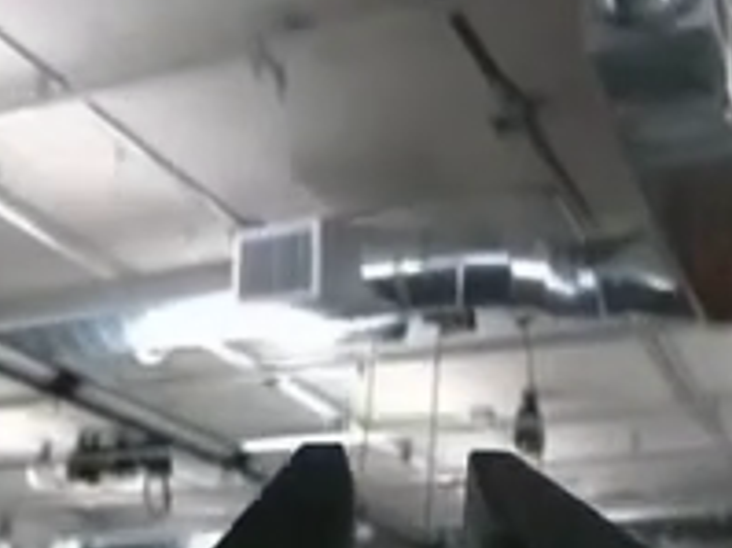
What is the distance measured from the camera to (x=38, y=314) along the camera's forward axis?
4234 mm

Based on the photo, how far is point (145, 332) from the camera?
13.788ft

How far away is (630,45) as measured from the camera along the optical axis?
9.374 ft

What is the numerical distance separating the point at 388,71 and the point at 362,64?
0.258 ft

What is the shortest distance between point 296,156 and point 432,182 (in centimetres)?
47.1

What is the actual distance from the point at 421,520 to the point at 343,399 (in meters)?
0.686

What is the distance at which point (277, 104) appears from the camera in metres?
3.642

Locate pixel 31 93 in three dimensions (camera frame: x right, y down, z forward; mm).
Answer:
(-1030, -551, 3604)

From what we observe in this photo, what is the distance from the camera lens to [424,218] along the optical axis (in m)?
4.218

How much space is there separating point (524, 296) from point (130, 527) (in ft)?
8.731

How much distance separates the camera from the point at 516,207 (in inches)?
163.61

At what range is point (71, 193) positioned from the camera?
4.110 metres

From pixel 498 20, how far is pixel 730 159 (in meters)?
0.726

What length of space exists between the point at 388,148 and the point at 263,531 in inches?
149.69

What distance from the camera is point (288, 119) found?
3722 mm

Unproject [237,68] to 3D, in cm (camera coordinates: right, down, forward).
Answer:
(-38.4, -60.3, 349.4)

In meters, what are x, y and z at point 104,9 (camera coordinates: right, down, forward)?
(-0.723, -0.727, 3.251)

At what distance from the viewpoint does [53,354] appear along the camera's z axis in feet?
13.739
